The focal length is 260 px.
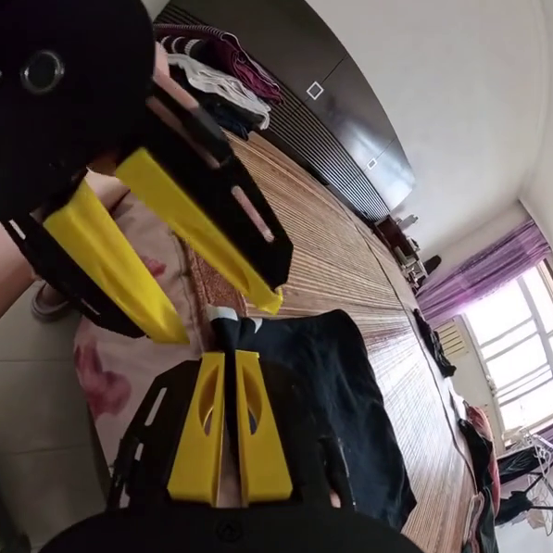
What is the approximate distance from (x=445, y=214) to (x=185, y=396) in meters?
4.285

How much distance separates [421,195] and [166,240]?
325.1cm

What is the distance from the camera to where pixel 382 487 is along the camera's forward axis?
339 mm

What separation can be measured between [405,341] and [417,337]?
13.47 inches

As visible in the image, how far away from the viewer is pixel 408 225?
300.1cm

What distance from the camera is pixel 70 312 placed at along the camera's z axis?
0.740 metres

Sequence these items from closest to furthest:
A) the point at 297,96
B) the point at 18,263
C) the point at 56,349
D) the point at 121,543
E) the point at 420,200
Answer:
the point at 121,543
the point at 18,263
the point at 56,349
the point at 297,96
the point at 420,200

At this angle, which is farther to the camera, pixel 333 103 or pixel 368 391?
pixel 333 103

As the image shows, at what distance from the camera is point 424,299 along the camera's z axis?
4.562 metres

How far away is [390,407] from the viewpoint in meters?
0.562

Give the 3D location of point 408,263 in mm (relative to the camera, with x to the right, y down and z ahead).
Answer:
(1476, -181, 2794)

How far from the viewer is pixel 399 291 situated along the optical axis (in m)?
1.554

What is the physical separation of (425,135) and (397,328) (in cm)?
198.5

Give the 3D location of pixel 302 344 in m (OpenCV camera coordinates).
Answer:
(0.039, 0.096, 0.369)

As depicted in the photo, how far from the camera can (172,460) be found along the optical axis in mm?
54

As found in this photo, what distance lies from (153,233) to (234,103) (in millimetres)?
632

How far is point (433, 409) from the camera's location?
35.38 inches

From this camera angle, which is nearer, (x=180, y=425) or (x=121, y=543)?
(x=121, y=543)

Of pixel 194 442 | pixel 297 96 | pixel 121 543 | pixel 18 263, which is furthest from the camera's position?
pixel 297 96

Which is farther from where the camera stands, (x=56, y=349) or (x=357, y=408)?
(x=56, y=349)

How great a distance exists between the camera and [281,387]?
0.086 meters

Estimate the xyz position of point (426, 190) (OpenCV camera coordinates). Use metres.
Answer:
(1.751, -1.032, 2.767)

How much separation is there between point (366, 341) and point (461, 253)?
197.98 inches
